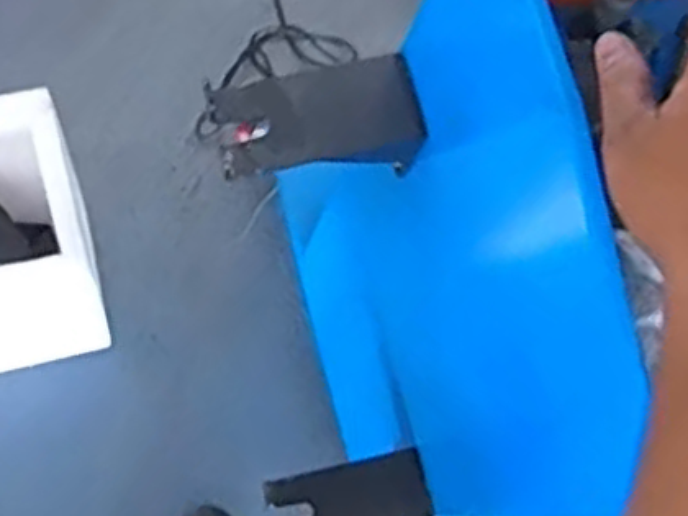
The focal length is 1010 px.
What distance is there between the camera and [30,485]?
139.9 centimetres

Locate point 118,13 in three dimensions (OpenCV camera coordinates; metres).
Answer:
(-0.356, -0.386, 1.546)

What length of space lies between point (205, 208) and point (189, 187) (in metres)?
0.043

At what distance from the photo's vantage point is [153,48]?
5.039 ft

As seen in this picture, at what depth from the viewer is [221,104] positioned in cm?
70.7

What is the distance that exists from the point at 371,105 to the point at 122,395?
85.5cm

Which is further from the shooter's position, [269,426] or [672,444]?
[269,426]

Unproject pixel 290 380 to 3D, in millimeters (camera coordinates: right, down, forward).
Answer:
(-79, 173, 1447)

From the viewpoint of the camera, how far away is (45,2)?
1.542 meters

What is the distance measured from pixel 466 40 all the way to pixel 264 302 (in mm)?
840

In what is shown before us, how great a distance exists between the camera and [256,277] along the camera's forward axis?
4.852 feet

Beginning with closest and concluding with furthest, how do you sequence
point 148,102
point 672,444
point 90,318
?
point 672,444 < point 90,318 < point 148,102

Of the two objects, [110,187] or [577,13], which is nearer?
[577,13]

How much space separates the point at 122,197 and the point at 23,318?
0.850 feet

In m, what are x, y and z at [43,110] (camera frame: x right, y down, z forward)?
(-0.323, -0.158, 1.047)

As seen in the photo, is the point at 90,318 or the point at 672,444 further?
the point at 90,318

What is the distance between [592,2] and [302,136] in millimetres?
237

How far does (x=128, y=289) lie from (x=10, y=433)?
26.5 cm

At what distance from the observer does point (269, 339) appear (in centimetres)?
146.2

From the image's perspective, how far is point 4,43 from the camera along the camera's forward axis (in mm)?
1530

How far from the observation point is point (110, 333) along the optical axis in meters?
1.403

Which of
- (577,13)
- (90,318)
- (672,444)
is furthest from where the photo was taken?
(90,318)

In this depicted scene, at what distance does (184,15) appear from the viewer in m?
1.553
